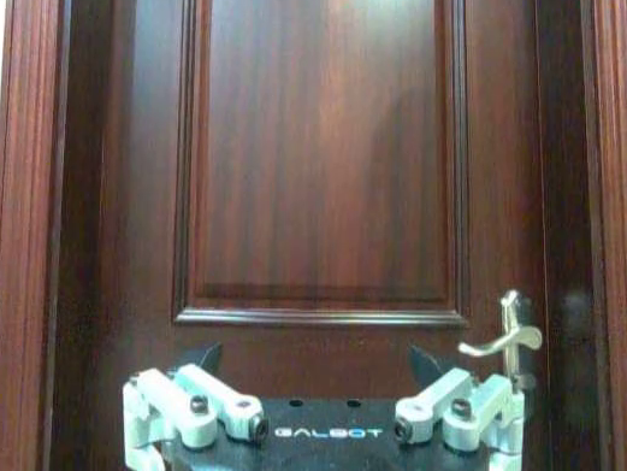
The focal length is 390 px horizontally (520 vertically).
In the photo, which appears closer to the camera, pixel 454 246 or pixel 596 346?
pixel 596 346

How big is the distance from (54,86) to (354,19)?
0.437 metres

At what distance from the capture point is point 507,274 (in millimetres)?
600

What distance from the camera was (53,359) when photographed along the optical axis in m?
0.475

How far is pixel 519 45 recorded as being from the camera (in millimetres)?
626

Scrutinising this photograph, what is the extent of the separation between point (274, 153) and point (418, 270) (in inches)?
10.05

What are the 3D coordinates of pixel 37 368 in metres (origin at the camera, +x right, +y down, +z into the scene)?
(-0.336, 0.121, 0.463)

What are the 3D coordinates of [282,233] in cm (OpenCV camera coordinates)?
(-4.8, -0.4, 59.4)

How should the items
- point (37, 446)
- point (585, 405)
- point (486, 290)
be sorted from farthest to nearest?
point (486, 290) → point (585, 405) → point (37, 446)

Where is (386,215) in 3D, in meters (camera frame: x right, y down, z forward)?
(0.112, -0.024, 0.602)

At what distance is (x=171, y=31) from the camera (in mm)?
607

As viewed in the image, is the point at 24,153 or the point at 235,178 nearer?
the point at 24,153

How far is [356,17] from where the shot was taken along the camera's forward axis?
62.3 cm

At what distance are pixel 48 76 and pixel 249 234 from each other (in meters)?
0.307

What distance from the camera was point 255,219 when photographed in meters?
0.594

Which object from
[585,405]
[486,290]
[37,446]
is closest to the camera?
[37,446]

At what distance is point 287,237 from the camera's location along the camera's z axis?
1.949 feet

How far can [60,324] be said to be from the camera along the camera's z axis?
487mm

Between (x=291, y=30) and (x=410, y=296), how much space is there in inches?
14.26

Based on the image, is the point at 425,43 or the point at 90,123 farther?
the point at 425,43

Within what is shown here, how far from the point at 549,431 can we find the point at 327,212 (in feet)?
1.292

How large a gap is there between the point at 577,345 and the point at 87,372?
2.193 feet

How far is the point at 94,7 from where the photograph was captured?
0.555m
